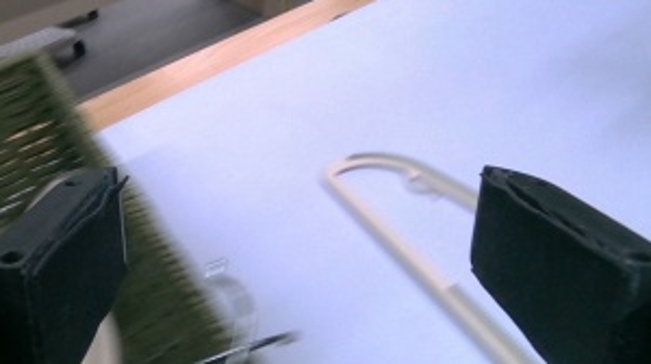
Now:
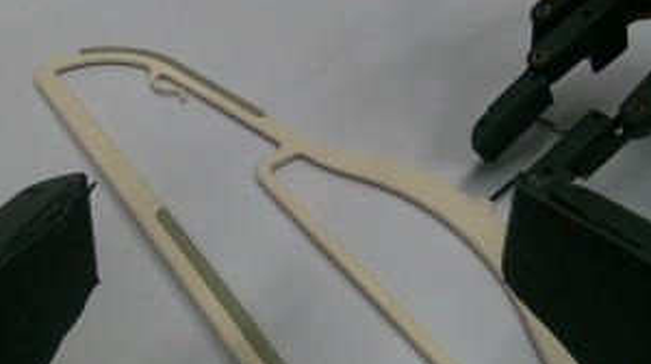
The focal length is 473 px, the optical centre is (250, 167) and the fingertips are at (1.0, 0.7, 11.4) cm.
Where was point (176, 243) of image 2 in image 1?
[468, 314]
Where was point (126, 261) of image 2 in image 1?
[430, 329]
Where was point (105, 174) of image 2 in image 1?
[402, 258]
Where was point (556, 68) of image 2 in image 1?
out of view
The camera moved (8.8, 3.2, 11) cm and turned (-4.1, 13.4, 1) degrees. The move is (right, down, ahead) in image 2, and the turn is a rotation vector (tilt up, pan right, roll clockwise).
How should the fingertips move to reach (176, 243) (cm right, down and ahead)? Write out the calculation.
In image 1: (468, 314)
Lens distortion: small
Without the rotation = (468, 314) rotated by (4.1, -13.4, -1) degrees = (344, 266)
Parallax in x = 344 - 176 = 168 px
Pixels from centre = 344 - 250 = 94 px
Depth = (focal length * move right - pixels from centre * move ahead) / parallax = (473 * 8.8 - 94 * 11) / 168 = (4162.4 - 1034) / 168 = 3128.4 / 168 = 18.6 cm
Right of the camera = (x - centre x) * depth / focal length = (176 - 250) * 18.6 / 473 = -2.9 cm
Down from the camera = (y - centre y) * depth / focal length = (243 - 167) * 18.6 / 473 = 3.0 cm
Offset = (right, down, depth) - fingertips = (-2.9, 3.0, 18.6) - (1.0, 0.7, 11.4) = (-3.9, 2.3, 7.2) cm
Between the fingers? no
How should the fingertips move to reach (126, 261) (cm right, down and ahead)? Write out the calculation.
In image 1: (430, 329)
Lens distortion: small
Without the rotation = (430, 329) rotated by (4.1, -13.4, -1) degrees = (312, 282)
Parallax in x = 312 - 126 = 186 px
Pixels from centre = 312 - 250 = 62 px
Depth = (focal length * move right - pixels from centre * move ahead) / parallax = (473 * 8.8 - 62 * 11) / 186 = (4162.4 - 682) / 186 = 3480.4 / 186 = 18.7 cm
Right of the camera = (x - centre x) * depth / focal length = (126 - 250) * 18.7 / 473 = -4.9 cm
Down from the camera = (y - centre y) * depth / focal length = (261 - 167) * 18.7 / 473 = 3.7 cm
Offset = (right, down, depth) - fingertips = (-4.9, 3.7, 18.7) - (1.0, 0.7, 11.4) = (-5.9, 3.0, 7.3) cm
Between the fingers? no
